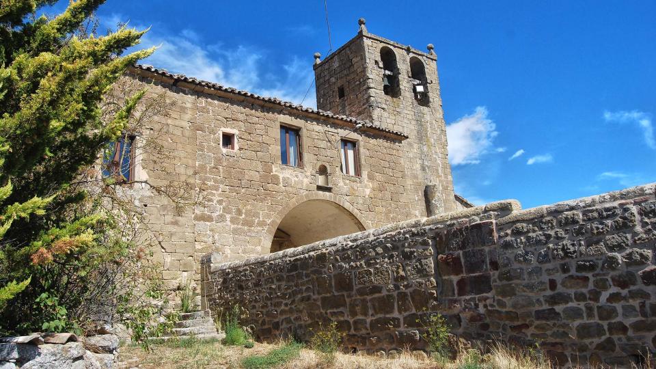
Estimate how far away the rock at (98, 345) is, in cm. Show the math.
Opposite edges: (82, 342), (119, 342)
Actual size ≈ 41.1 cm
Apparent size = 119 - 82 = 37 px
Focal length ≈ 500 px
Distance from the camera = focal length * actual size / apparent size = 500 * 41.1 / 37 = 555.4 cm
